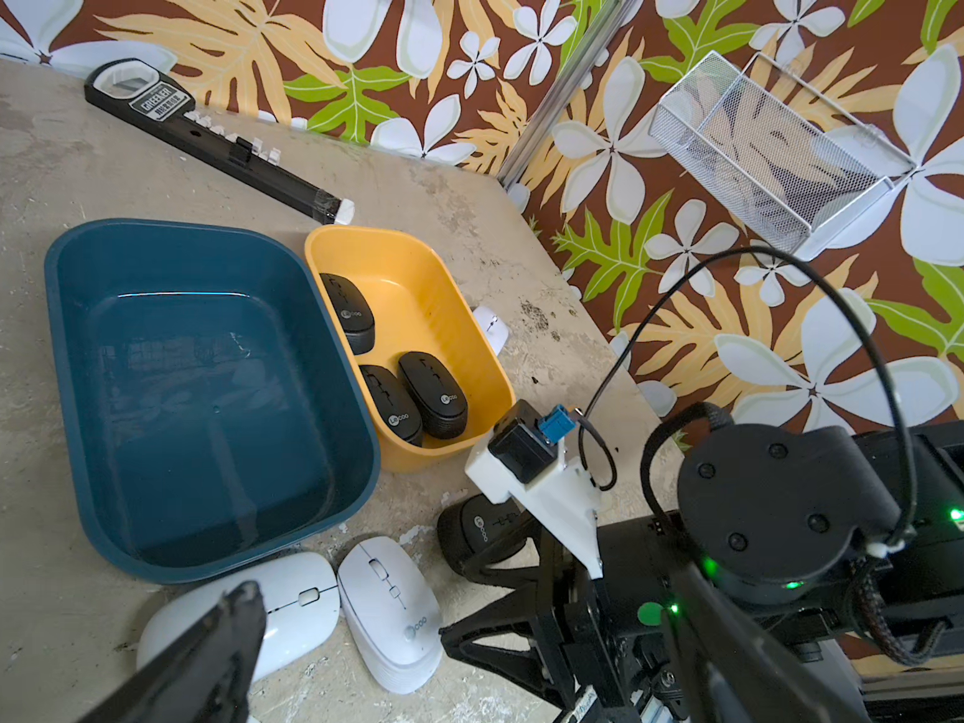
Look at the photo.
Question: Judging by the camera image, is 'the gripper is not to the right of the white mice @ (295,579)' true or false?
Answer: false

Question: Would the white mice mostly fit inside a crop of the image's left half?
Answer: yes

